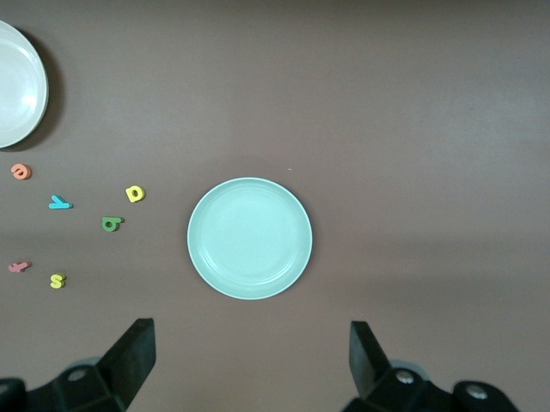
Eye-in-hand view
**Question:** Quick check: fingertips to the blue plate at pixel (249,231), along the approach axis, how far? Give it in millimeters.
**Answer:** 383 mm

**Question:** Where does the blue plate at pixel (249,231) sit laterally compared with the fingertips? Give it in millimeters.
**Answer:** 31 mm to the left

